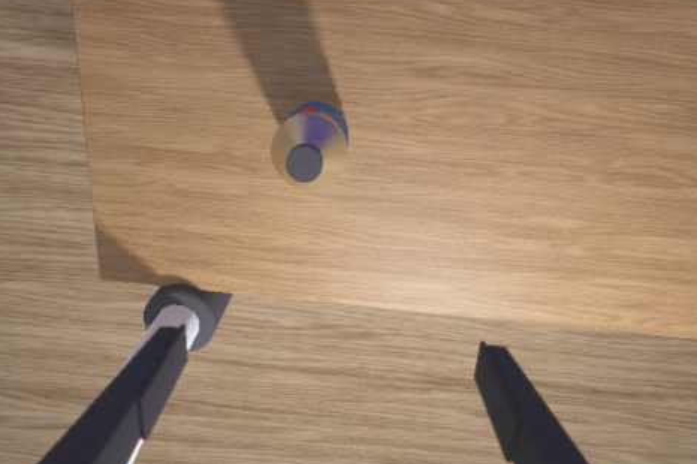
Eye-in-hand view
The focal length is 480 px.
Input: How much farther forward along the tool axis is the bottle than the fingertips? Roughly is fine.
Output: roughly 30 cm
Input: need to line the fingers up with the bottle, which way, left or right?
Output: left
